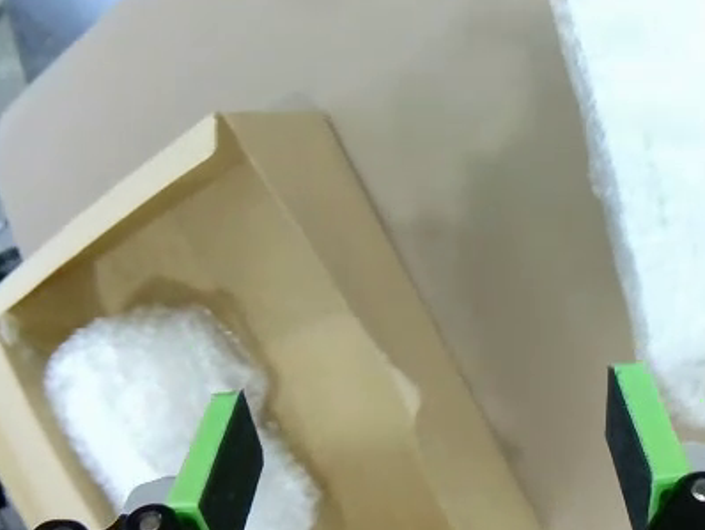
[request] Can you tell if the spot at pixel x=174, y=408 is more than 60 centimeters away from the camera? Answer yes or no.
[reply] No
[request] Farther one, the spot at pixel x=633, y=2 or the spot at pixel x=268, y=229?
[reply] The spot at pixel x=268, y=229
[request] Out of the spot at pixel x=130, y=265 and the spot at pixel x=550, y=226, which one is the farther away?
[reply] The spot at pixel x=130, y=265
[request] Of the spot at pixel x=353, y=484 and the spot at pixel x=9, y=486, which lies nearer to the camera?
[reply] The spot at pixel x=353, y=484
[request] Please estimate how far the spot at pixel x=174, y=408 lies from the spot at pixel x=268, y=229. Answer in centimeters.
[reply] 10.0 centimeters
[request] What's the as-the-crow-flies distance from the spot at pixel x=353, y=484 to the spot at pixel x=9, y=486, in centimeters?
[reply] 28.1 centimeters
